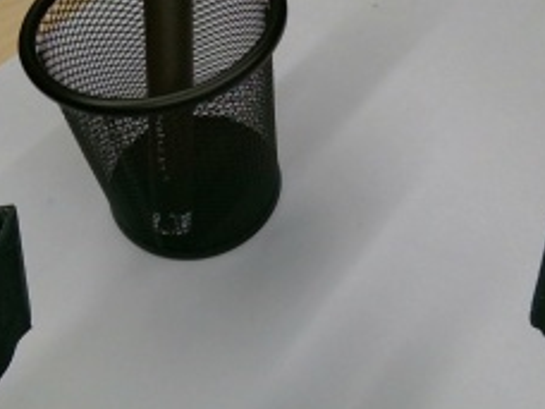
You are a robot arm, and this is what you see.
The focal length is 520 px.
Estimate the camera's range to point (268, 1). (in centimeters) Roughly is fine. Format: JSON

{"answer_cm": 18}

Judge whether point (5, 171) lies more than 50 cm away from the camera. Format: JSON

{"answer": false}

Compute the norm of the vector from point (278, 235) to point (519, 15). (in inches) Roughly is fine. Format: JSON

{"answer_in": 8}

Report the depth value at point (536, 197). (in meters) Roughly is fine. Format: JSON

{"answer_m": 0.24}

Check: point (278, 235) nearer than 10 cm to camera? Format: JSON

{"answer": false}

